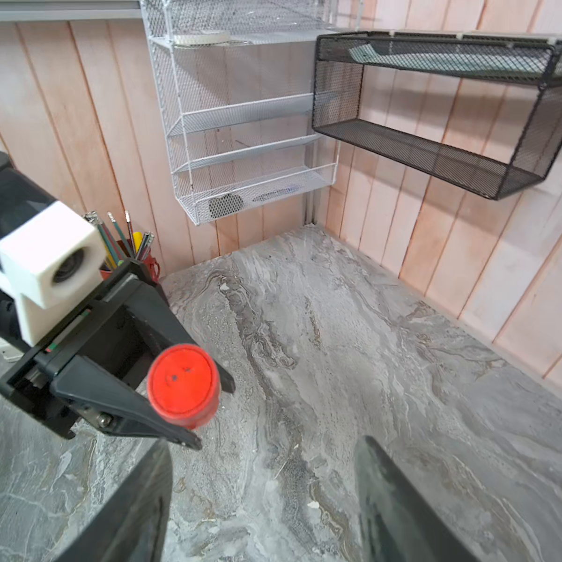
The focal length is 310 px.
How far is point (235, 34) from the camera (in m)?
0.48
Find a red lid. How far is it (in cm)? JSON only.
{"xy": [183, 375], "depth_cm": 14.8}
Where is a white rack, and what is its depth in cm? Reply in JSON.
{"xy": [261, 38], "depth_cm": 49.3}
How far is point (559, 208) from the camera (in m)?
0.42
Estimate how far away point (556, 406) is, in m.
0.43
